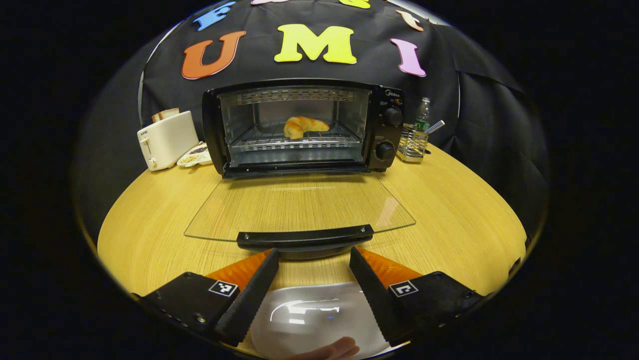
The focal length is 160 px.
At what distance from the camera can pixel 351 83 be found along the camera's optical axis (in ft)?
0.626

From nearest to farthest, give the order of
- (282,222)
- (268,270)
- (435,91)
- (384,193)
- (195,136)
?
(268,270), (282,222), (384,193), (195,136), (435,91)

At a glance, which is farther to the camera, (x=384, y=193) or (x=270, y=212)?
(x=384, y=193)

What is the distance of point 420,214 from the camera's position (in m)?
0.207

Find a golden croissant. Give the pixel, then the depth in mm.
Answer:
[303,126], 280 mm

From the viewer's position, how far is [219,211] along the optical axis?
203 millimetres

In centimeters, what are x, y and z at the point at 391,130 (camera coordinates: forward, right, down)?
(23.7, 12.6, -10.2)

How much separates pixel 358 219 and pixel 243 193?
18.5 centimetres

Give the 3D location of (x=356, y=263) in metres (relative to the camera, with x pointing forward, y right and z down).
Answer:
(0.122, 0.034, 0.080)

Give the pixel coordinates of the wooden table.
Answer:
[449, 200]

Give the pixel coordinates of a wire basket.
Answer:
[412, 144]

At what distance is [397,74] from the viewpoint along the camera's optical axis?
0.475m

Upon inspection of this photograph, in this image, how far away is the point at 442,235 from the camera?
16.5cm

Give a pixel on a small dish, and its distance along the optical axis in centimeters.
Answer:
(194, 155), 34.3 centimeters

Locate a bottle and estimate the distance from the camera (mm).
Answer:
(422, 115), 390 mm

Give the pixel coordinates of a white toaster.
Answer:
(167, 139)

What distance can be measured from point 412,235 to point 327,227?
0.379 ft

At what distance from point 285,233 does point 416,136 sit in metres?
0.369

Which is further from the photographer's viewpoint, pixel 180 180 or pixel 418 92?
pixel 418 92

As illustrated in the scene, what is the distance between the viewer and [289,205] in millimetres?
226

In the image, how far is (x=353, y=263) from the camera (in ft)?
0.422

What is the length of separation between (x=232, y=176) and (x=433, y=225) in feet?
1.117

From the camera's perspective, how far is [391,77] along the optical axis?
48.9 centimetres
